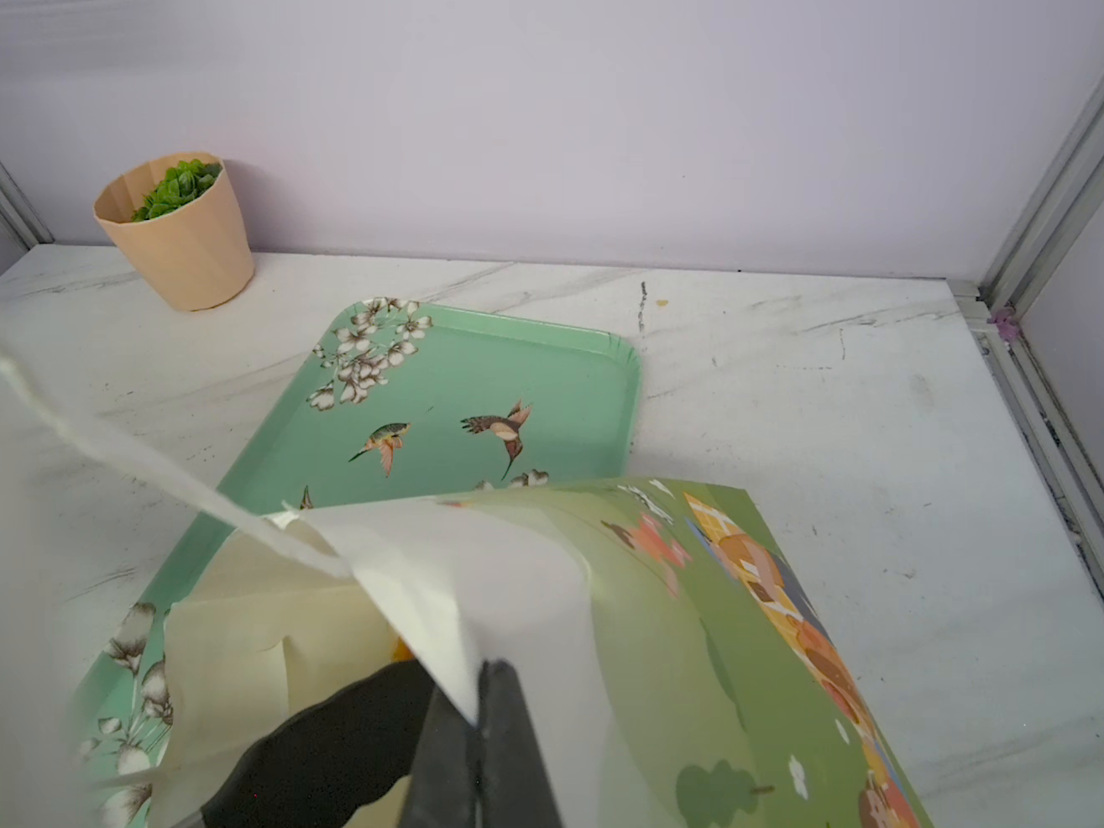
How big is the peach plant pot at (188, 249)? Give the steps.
True size ≈ 16.2 cm
Edge pixels: (152, 160), (195, 309)
Apparent size = √((195 − 152)² + (309 − 160)²) = 155 px
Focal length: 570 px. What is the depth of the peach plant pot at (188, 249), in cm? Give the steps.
Depth = focal length × true size / apparent size = 570 × 16.2 / 155 = 59.6 cm
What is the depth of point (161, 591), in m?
0.411
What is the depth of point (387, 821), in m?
0.141
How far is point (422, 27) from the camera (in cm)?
51.8
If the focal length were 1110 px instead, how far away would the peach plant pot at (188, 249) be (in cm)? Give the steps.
Depth = focal length × true size / apparent size = 1110 × 16.2 / 155 = 116.0 cm
